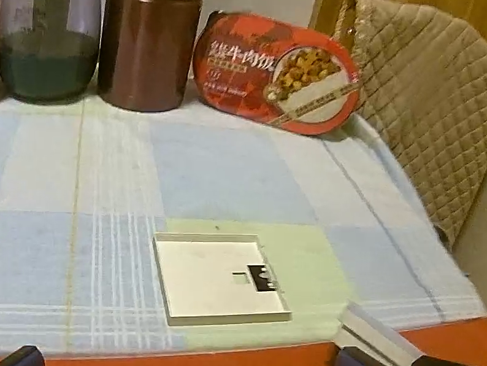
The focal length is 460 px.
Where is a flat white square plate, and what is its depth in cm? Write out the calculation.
Position in the image: (221, 279)
Edges: (160, 279), (271, 276)
Size in the image = sqrt((271 - 160)^2 + (279 - 276)^2) = 111 px
True size: about 8.5 cm
Distance from the camera = focal length * true size / size in the image = 460 * 8.5 / 111 = 35.2 cm
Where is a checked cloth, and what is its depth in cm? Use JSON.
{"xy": [55, 193], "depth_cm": 37.9}
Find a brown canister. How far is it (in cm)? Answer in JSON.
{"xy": [153, 27], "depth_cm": 46.9}
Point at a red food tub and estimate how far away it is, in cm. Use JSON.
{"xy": [276, 73], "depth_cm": 52.6}
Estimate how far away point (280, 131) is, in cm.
55.2
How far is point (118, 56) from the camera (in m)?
0.493
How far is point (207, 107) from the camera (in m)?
0.563
